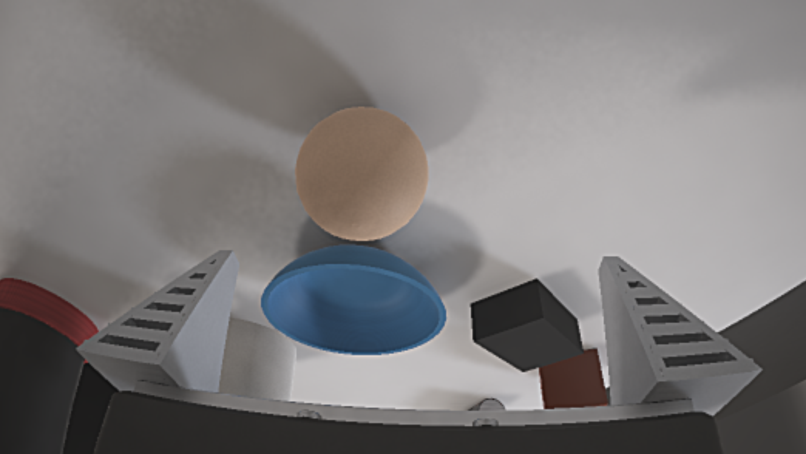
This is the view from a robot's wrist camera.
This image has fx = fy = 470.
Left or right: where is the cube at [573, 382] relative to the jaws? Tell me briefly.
Measured against the claw, the cube at [573, 382] lies right.
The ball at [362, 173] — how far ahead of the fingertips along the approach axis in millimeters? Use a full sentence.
The ball at [362, 173] lies ahead of the gripper tips, along the gripper axis, by 12 mm.
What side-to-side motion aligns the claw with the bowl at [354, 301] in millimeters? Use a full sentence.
The horizontal offset in the image from the tool tip to the bowl at [354, 301] is 37 mm to the left.
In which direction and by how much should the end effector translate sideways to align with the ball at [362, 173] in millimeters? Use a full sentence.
Relative to the jaws, the side-to-side position of the ball at [362, 173] is 13 mm to the left.
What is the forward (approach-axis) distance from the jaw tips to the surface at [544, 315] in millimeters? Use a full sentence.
Along where the gripper points, the separation between its tips and the surface at [544, 315] is 38 mm.
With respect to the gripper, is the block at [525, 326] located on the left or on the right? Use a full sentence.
To line up with the block at [525, 326], the gripper must shift right.
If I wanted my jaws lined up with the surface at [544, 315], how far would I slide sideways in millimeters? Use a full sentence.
The lateral shift required before the jaws line up with the surface at [544, 315] is 53 mm to the right.
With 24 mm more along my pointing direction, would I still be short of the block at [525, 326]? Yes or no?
Yes
